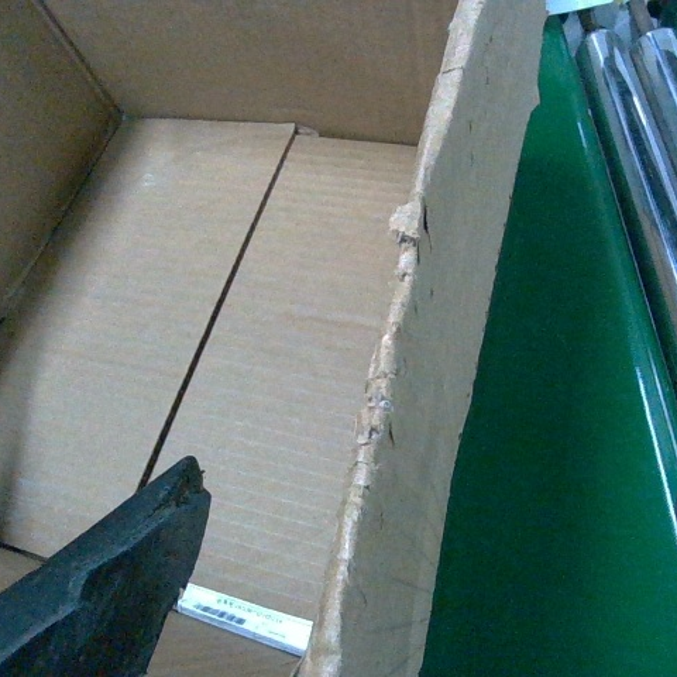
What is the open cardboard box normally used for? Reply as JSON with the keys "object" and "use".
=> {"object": "cardboard box", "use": "holding, storing or shipping items"}
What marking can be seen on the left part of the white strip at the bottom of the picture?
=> It has a dark barcode-like marking.
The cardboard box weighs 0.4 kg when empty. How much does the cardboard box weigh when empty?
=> The empty cardboard box weighs 0.4 kg.
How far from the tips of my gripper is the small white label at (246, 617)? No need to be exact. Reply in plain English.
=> Looks like 20 cm.
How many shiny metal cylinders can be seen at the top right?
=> There are two shiny metal cylinders at the top right.
